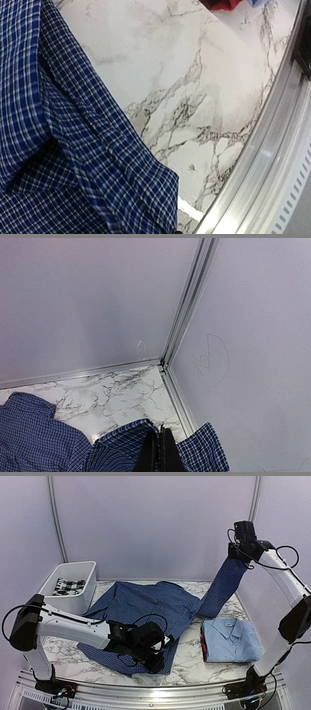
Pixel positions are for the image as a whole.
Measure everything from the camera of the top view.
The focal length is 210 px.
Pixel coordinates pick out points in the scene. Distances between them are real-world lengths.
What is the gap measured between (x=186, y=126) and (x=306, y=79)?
0.210 metres

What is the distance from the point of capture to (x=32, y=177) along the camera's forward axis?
10.7cm

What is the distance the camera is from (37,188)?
11.1cm

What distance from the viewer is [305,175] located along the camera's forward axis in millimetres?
214

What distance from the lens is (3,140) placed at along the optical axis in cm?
8.3

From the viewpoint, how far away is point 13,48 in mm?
84

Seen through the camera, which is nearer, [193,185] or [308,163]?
[193,185]

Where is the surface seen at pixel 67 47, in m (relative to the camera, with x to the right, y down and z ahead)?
(-0.061, -0.049, 0.128)

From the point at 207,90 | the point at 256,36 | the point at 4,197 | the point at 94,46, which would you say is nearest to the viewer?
the point at 4,197

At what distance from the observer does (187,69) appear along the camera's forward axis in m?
0.168

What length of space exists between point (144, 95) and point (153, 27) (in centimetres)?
6.0

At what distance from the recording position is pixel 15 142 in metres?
0.082

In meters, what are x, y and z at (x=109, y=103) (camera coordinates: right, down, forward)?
(-0.030, -0.009, 0.132)

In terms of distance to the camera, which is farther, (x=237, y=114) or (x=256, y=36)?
(x=256, y=36)

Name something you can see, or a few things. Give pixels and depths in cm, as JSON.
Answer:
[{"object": "hem", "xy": [141, 227], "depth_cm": 8.4}]

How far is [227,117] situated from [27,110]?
6.09 inches

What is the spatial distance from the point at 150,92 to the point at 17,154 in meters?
0.102

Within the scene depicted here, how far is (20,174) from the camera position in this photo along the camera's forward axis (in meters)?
0.103
